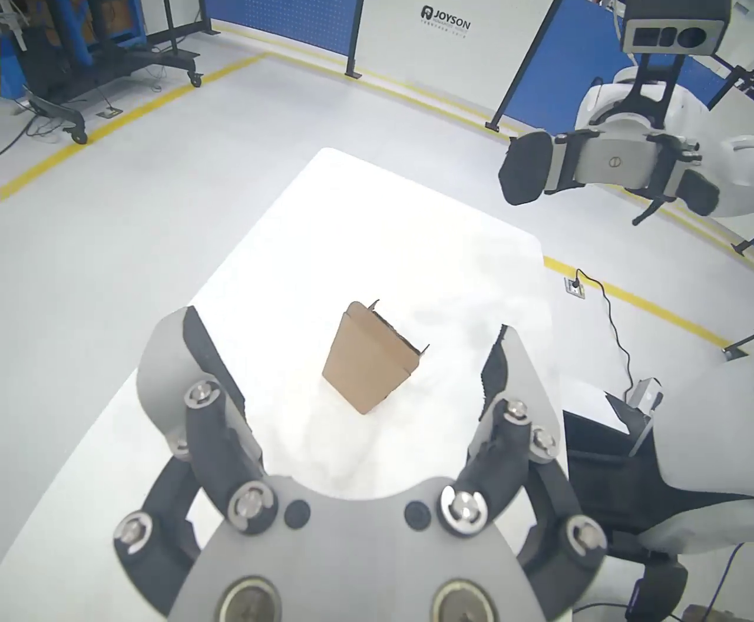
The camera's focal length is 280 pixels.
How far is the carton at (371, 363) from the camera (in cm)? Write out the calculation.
True span ≈ 7.9 cm
Edge pixels: (338, 327), (395, 389)
Apparent span = sqrt((395 - 338)^2 + (389 - 327)^2) = 84 px
Depth = focal length * true span / apparent span = 280 * 7.9 / 84 = 26.3 cm
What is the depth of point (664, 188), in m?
0.198
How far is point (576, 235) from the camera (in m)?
1.895
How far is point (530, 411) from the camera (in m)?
0.089
